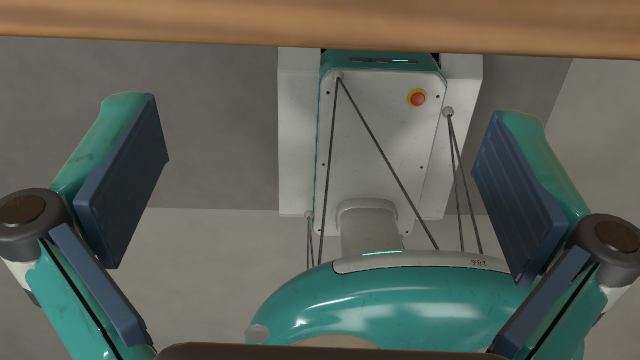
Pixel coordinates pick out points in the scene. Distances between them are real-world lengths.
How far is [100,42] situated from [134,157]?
48.53 inches

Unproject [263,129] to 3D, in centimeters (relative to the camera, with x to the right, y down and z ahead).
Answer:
(-17.0, -15.2, 134.1)

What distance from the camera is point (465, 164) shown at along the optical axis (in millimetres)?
1432

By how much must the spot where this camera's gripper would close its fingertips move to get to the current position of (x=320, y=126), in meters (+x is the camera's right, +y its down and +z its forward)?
(0.000, -0.116, 0.950)

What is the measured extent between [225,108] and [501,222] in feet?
4.061

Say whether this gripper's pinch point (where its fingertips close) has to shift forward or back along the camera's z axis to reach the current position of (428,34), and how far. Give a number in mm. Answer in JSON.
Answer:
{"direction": "forward", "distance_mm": 183}

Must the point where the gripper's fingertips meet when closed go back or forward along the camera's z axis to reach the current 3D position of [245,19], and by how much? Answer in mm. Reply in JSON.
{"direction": "forward", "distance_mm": 175}

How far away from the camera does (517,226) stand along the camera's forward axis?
4.42 inches

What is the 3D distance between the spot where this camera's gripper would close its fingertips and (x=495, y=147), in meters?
0.050

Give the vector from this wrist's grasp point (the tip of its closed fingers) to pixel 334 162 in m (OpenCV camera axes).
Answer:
(0.037, -0.031, 1.016)

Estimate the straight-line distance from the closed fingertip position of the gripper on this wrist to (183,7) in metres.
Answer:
0.220

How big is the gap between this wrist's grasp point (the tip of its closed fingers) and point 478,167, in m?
0.049

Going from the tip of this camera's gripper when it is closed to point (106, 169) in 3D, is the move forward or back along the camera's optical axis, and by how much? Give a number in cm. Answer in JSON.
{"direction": "back", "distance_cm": 3.4}

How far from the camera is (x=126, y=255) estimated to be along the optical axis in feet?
5.476

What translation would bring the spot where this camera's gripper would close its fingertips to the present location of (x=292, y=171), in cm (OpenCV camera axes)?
(-7.8, -1.0, 111.0)

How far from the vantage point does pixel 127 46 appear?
1.179 m

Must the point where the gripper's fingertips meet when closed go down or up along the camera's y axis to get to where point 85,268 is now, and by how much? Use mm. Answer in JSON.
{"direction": "down", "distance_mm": 30}

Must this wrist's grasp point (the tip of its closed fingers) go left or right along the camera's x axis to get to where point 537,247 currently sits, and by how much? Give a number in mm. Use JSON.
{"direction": "right", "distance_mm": 49}

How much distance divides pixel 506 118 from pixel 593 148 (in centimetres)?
152.4

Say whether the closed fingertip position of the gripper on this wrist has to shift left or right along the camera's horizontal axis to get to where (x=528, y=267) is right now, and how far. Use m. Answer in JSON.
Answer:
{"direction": "right", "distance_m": 0.049}
